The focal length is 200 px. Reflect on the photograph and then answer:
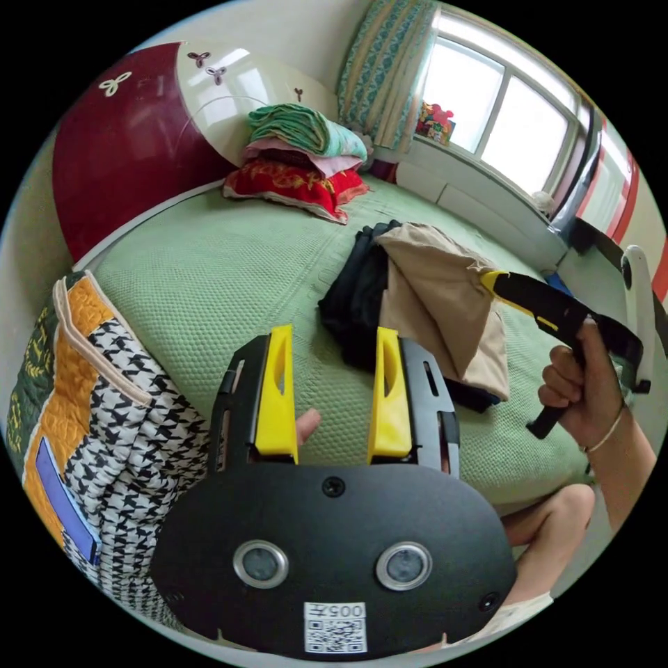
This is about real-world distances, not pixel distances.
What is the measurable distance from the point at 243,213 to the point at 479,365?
488 mm

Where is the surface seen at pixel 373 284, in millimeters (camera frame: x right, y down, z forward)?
(39, -60, 208)

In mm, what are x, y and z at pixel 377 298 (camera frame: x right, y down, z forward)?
(42, -43, 200)

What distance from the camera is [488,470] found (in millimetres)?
162

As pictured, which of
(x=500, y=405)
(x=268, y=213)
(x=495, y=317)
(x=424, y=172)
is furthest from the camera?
(x=424, y=172)

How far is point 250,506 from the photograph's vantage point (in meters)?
0.040

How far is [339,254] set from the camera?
0.983 ft

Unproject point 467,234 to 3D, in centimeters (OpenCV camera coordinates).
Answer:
(59.5, -48.2, 70.6)

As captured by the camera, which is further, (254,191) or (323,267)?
(254,191)

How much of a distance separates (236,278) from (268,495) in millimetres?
233

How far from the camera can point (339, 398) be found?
174 mm

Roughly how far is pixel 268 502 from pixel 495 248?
1.201 m

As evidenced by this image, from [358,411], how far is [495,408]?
0.669 ft

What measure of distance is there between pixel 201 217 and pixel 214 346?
12.49 inches

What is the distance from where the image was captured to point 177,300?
0.561ft

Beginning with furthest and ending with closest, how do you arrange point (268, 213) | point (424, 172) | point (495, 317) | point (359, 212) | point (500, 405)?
point (424, 172), point (359, 212), point (268, 213), point (495, 317), point (500, 405)

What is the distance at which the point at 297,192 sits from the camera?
37.3 cm

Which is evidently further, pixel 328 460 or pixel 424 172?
pixel 424 172

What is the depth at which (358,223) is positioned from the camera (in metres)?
0.414

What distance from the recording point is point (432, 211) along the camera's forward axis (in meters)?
0.752

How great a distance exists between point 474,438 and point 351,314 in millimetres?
205

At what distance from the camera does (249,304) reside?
196 millimetres

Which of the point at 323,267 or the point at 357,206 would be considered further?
the point at 357,206
